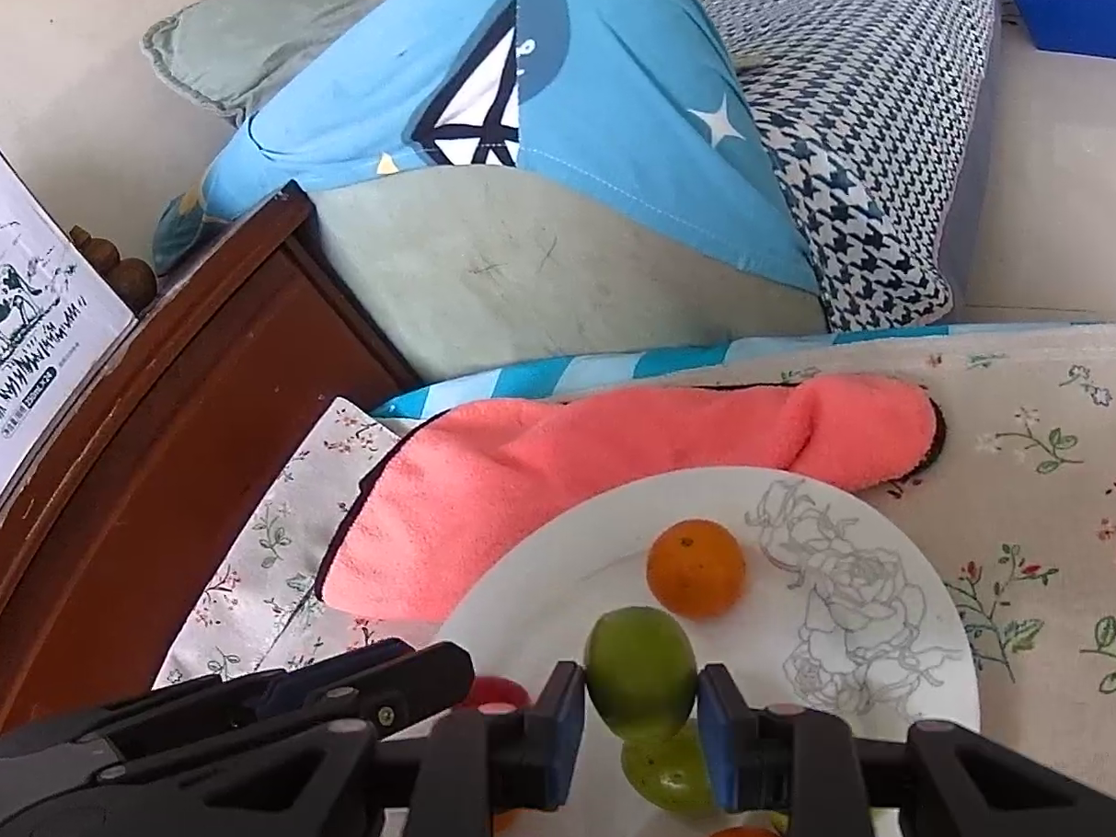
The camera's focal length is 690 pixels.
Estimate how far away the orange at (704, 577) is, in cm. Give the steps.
True span ≈ 3.3 cm
Endpoints: (661, 533), (733, 606)
Span in the image = √((733 − 661)² + (606 − 533)²) = 103 px
Distance = focal length × true span / span in the image = 690 × 3.3 / 103 = 22.1 cm
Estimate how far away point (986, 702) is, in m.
0.175
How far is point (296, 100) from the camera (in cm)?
32.3
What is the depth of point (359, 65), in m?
0.283
